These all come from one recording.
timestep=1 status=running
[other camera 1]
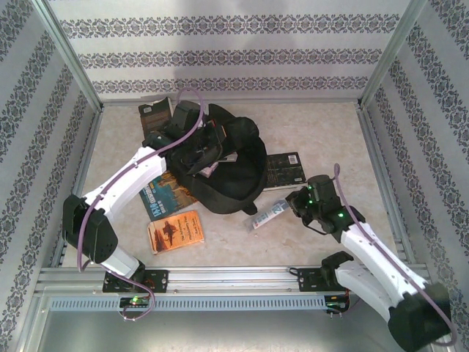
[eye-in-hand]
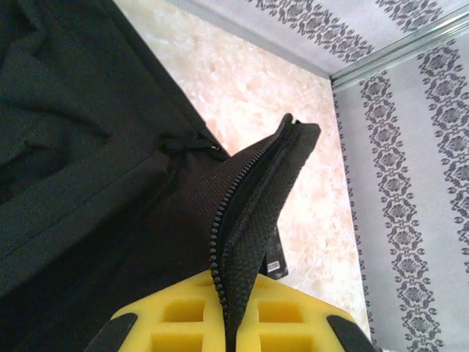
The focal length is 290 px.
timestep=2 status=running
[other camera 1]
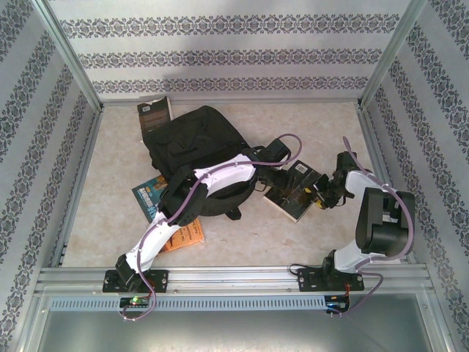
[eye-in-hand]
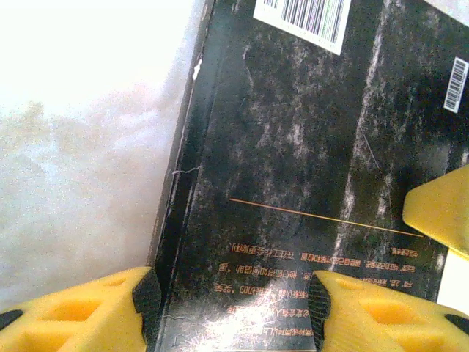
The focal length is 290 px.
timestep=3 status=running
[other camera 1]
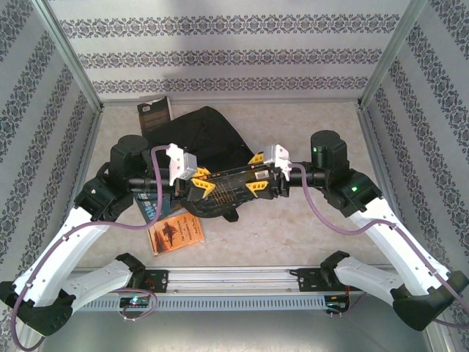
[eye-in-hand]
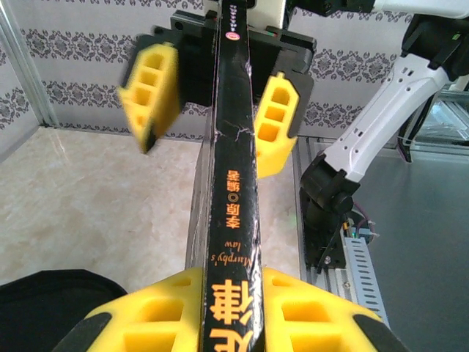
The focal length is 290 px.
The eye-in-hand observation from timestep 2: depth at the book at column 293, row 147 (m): 0.107
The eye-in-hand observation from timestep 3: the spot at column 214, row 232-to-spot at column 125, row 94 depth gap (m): 0.093
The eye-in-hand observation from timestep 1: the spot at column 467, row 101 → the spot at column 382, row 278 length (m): 0.413
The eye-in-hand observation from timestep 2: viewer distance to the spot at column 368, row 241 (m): 0.121
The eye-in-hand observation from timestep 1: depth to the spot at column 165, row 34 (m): 0.411
